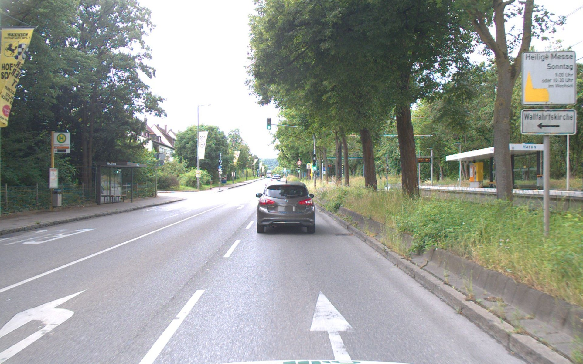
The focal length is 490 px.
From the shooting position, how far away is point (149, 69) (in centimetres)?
2889

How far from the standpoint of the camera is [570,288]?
476 cm

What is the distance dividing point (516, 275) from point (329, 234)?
9.38m

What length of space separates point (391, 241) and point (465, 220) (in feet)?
6.39

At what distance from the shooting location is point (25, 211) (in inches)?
822

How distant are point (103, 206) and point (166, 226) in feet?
46.2

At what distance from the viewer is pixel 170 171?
70.9m

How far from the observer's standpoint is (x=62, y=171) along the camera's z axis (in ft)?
86.4

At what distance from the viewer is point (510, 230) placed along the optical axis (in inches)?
306

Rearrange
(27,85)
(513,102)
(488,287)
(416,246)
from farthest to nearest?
1. (513,102)
2. (27,85)
3. (416,246)
4. (488,287)

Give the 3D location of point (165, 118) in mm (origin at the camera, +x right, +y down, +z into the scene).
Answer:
(-8253, -3685, 31077)

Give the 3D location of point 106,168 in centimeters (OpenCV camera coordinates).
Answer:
(-1280, -70, 3299)

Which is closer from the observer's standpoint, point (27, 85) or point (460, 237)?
point (460, 237)

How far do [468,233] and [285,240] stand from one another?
5750mm

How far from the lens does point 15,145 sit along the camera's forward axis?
2274 centimetres

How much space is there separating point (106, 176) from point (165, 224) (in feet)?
53.4

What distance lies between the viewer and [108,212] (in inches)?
947

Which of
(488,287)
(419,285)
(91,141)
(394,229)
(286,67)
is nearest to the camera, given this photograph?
(488,287)

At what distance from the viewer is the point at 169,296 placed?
21.1 ft

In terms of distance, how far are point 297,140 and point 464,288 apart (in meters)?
51.5

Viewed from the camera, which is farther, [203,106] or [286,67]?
[203,106]

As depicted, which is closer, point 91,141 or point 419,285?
point 419,285

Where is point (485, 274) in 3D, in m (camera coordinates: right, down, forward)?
(2.48, 1.19, 6.43)
